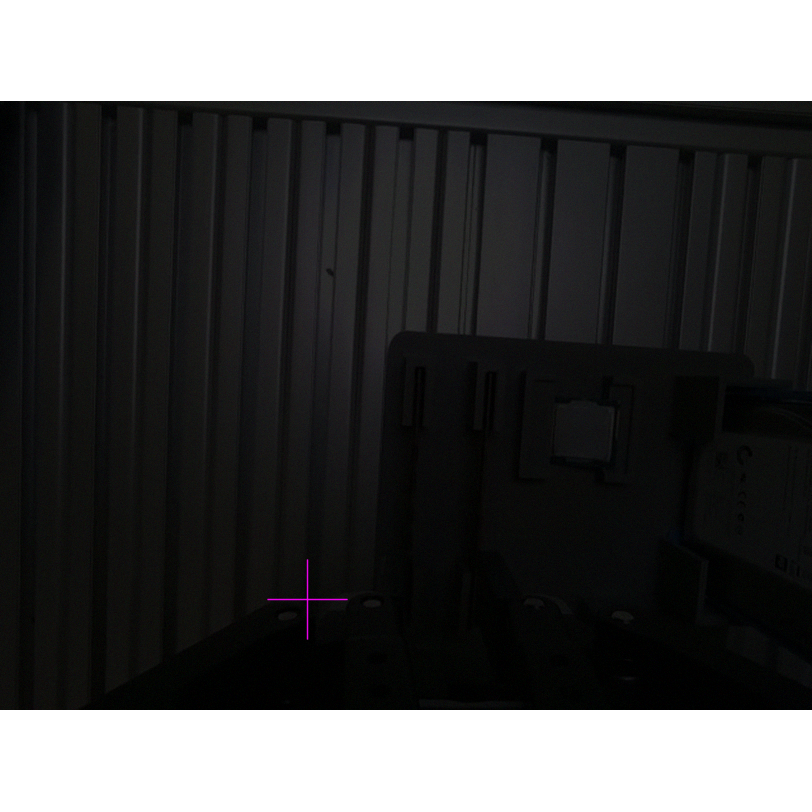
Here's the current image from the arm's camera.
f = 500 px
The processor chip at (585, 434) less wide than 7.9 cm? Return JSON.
{"answer": true}
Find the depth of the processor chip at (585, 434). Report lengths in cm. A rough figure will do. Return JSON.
{"answer_cm": 27}
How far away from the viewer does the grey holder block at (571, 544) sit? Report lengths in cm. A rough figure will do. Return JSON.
{"answer_cm": 28}
